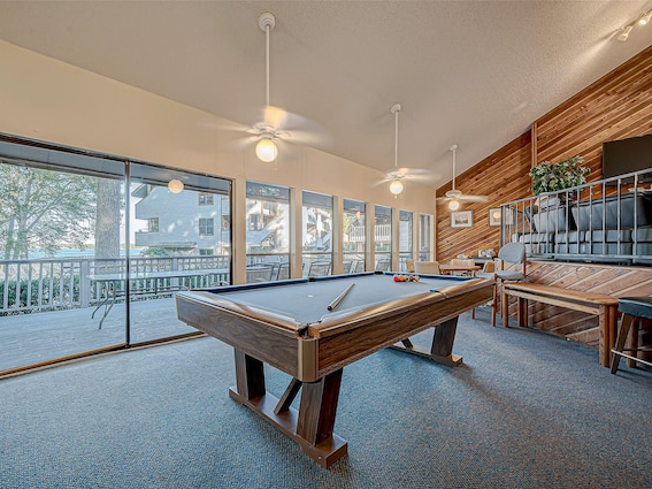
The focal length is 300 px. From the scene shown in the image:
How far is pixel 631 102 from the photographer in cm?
577

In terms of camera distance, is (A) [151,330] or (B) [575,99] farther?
(B) [575,99]

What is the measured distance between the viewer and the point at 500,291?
479 cm

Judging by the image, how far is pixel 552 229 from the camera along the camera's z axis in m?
4.33

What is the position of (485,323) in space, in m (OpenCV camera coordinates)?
(2.43, 1.21, 4.68)

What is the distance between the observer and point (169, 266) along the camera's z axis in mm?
5185

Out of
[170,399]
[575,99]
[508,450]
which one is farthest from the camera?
[575,99]

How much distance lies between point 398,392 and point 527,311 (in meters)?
3.11

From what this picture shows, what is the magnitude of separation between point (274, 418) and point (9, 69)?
3674 millimetres

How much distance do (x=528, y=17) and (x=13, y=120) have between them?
578 centimetres

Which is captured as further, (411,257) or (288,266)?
(411,257)

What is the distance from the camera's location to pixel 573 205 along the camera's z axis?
4.28 metres

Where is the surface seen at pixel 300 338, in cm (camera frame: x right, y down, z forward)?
(-11, 39, 125)

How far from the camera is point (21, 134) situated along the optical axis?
2602 mm

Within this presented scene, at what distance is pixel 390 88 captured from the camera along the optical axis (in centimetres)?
429

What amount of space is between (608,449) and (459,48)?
4298 mm

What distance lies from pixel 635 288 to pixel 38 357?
243 inches

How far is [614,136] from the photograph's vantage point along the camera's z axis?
5934 millimetres

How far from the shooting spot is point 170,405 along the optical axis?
2.19m

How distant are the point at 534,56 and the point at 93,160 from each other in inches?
248

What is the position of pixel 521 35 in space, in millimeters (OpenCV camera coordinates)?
(2617, -2814, 4141)

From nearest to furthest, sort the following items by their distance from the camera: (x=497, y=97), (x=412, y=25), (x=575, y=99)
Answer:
1. (x=412, y=25)
2. (x=497, y=97)
3. (x=575, y=99)

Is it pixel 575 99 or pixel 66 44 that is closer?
pixel 66 44
